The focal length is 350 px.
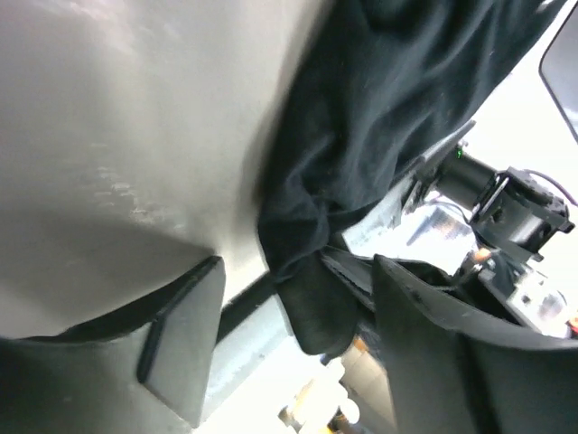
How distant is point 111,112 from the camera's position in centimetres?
7.5

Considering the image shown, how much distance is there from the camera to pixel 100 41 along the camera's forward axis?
0.212 feet

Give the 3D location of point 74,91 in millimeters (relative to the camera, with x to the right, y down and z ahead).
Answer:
(-42, -24, 66)

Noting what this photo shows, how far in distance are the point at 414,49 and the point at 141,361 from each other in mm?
131

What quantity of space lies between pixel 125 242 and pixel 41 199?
0.099ft

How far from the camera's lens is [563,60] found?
0.548 m

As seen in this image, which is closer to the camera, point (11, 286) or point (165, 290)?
point (11, 286)

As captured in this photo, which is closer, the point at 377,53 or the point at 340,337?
the point at 377,53

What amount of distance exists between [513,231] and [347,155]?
0.338 metres

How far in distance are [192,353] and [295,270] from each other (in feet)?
0.204

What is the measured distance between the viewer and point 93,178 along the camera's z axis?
0.081m

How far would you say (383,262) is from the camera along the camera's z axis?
131mm

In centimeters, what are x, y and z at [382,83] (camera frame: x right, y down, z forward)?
(3.3, -4.9, 12.9)

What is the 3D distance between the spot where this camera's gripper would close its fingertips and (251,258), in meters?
0.040

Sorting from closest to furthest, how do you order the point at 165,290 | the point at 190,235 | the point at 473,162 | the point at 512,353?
the point at 512,353 < the point at 165,290 < the point at 190,235 < the point at 473,162

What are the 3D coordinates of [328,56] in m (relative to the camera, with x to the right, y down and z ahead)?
(0.012, -0.054, 0.118)

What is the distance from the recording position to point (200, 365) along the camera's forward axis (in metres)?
0.115

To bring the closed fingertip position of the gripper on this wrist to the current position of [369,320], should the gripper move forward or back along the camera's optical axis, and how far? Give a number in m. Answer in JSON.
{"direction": "forward", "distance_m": 0.031}

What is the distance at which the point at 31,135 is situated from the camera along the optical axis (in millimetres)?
65

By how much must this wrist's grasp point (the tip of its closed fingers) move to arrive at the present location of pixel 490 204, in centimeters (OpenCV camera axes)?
(23.0, -3.4, 26.2)

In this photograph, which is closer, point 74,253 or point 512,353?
point 512,353

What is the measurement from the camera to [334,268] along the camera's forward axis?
18.3 centimetres

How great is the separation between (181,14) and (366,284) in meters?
0.147

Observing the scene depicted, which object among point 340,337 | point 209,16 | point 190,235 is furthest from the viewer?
point 340,337

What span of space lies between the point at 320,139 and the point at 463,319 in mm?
79

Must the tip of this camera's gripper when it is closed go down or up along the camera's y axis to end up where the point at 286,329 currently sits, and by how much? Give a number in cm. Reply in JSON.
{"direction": "down", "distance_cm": 8.5}

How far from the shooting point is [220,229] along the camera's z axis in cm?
13.9
